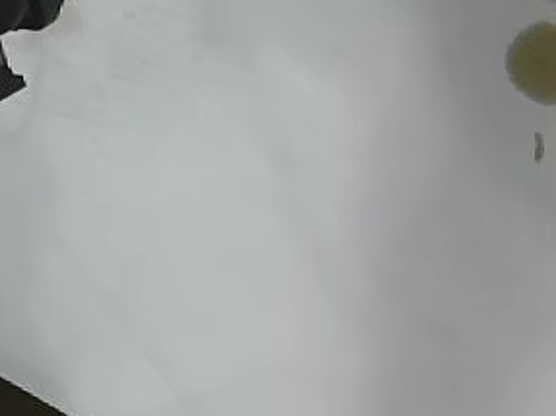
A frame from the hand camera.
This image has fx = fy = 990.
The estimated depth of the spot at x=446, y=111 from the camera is 13.7in.
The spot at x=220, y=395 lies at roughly 16.8in from the camera.
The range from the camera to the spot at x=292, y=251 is 15.6in.
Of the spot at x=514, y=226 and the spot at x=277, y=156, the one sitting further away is the spot at x=277, y=156.
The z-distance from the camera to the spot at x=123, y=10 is 16.8in.
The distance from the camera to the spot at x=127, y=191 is 17.4in.
